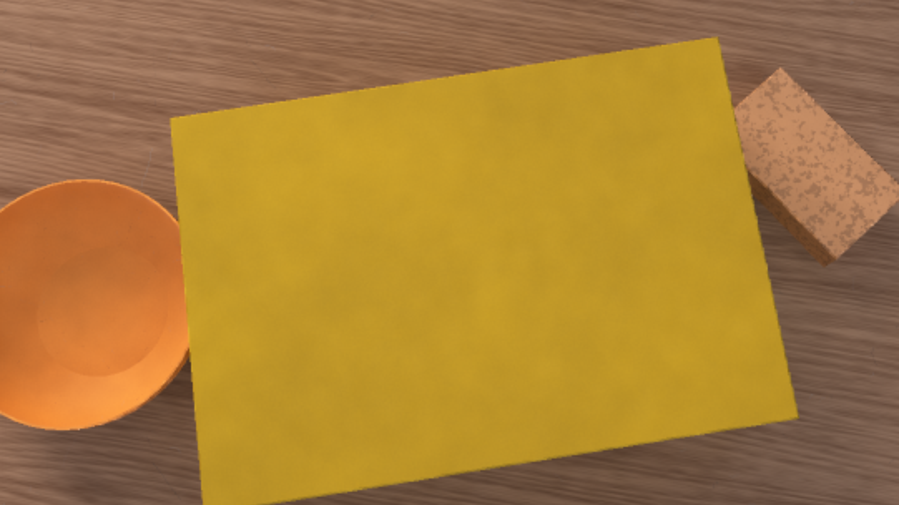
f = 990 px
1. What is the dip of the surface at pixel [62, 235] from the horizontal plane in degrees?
35
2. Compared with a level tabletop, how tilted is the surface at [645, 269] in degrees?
0
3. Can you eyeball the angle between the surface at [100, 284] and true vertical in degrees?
90
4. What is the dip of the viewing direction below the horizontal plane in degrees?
78
